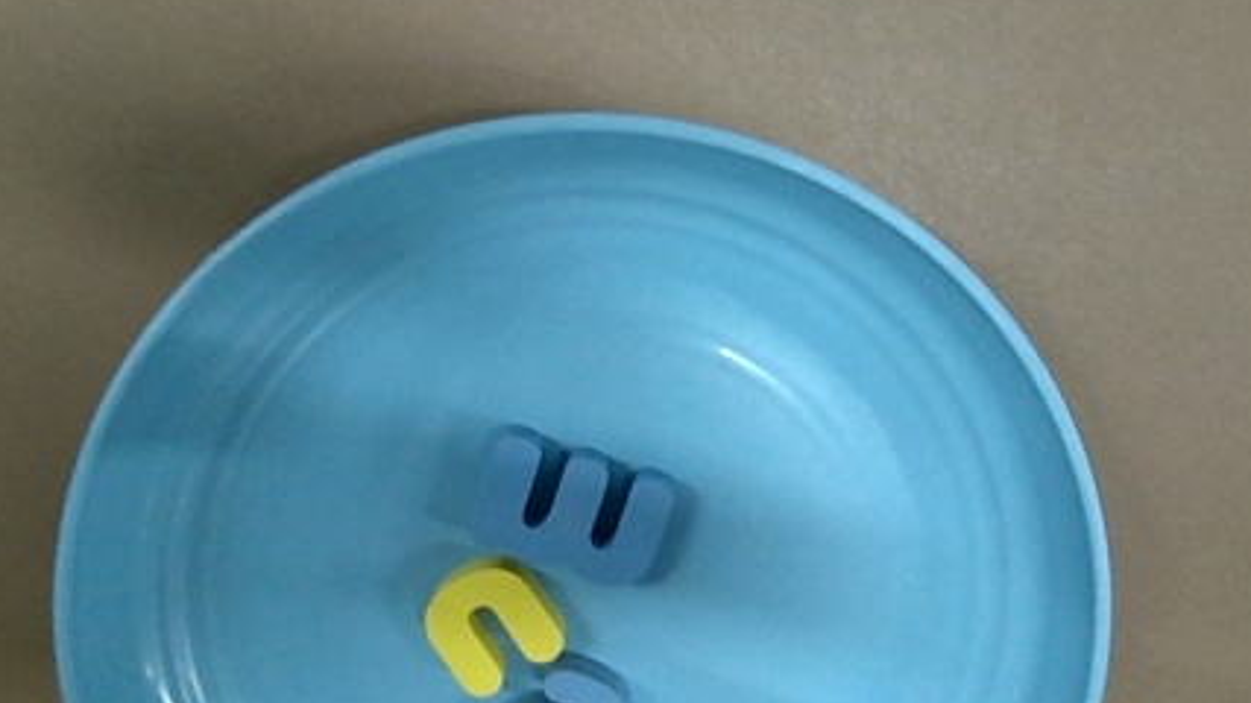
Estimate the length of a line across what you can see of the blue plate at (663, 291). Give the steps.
Real size ≈ 19.2 cm
Edge pixels: (60, 575), (1105, 575)
Size in the image = 1105 - 60 = 1045 px
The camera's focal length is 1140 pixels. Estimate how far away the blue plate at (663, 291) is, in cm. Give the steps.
Depth = focal length * real size / size in the image = 1140 * 19.2 / 1045 = 20.9 cm
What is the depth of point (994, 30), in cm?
21.8
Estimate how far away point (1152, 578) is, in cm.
23.9
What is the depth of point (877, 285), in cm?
21.2
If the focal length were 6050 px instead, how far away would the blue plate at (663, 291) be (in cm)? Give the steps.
Depth = focal length * real size / size in the image = 6050 * 19.2 / 1045 = 111.2 cm
